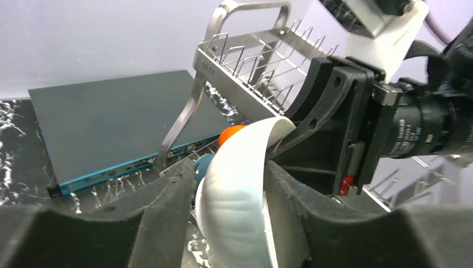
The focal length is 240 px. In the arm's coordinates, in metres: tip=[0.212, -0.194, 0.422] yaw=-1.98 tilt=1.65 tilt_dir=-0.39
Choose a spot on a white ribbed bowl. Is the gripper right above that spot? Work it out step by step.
White ribbed bowl: at (230, 201)
Spot straight below the gripper: below the picture
Error right in the picture: about 0.000 m
Error up in the picture: about -0.027 m (measured parallel to the ground, though from here the point appears above the landing spot)
Picture right, in the arm's axes = (cos(yaw), sin(yaw)) = (cos(-1.98), sin(-1.98)) = (-0.398, -0.917)
Picture up, in the arm's axes = (-sin(yaw), cos(yaw)) = (0.917, -0.398)
Move = error right * picture right + error up * picture up = 0.000 * (-0.398, -0.917) + (-0.027) * (0.917, -0.398) = (-0.025, 0.011) m
New position = tip + move = (0.212, -0.194) + (-0.025, 0.011) = (0.187, -0.183) m
Distance to move = sqrt((-0.025)^2 + 0.011^2) = 0.027 m
Lined up (within 0.02 m)? 0.027 >= 0.02, so no
